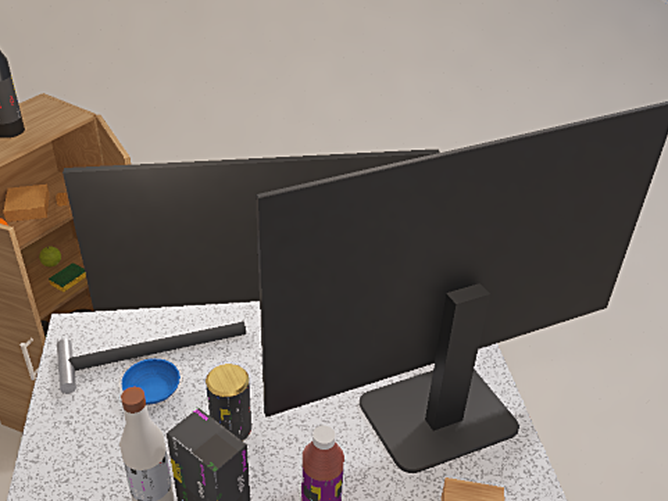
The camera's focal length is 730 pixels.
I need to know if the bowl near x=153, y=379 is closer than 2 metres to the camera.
yes
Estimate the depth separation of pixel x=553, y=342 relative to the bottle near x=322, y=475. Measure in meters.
approximately 1.375 metres
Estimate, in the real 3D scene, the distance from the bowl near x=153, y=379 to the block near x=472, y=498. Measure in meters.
approximately 0.559 metres
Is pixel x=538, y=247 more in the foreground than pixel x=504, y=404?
yes
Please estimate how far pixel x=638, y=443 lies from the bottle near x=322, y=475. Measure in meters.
approximately 1.382 metres
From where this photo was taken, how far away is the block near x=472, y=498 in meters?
approximately 1.044 metres
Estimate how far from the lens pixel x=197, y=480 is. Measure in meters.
approximately 0.970 metres
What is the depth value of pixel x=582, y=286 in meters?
approximately 1.171 metres
